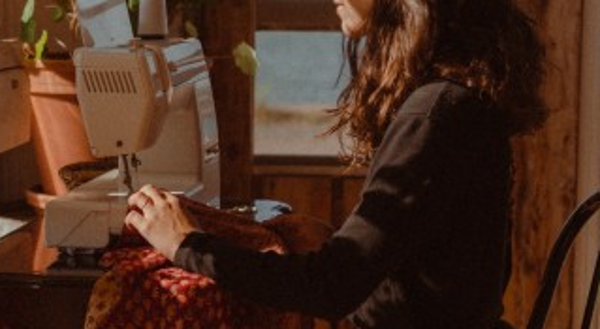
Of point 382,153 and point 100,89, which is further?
point 100,89

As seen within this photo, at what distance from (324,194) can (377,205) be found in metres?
1.49

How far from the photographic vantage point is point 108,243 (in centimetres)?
205

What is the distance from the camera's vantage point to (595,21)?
10.1ft

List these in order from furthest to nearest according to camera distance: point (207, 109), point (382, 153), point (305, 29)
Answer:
point (305, 29) > point (207, 109) > point (382, 153)

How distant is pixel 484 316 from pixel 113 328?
0.50 m

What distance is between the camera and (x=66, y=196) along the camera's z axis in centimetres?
207

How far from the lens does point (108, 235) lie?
2.04 metres

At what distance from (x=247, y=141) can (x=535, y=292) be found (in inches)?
30.8

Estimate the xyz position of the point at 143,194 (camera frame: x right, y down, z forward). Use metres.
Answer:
(-0.22, 0.04, 1.85)

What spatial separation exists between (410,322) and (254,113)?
1.43 meters

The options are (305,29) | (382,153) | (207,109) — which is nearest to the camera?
(382,153)

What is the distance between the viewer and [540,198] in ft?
10.3

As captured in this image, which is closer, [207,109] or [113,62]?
[113,62]

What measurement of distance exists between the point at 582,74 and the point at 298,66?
0.75m

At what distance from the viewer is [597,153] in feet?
10.3

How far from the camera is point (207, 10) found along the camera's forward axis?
3.05 meters

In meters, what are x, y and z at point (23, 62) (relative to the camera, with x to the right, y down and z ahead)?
(-0.56, -0.21, 2.63)

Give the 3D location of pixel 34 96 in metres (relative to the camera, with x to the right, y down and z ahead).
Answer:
(-0.54, -0.14, 2.65)

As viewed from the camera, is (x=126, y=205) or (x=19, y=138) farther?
(x=19, y=138)

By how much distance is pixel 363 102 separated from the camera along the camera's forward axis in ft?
6.17

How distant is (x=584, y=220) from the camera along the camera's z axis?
210cm

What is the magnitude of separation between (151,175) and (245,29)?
807 mm
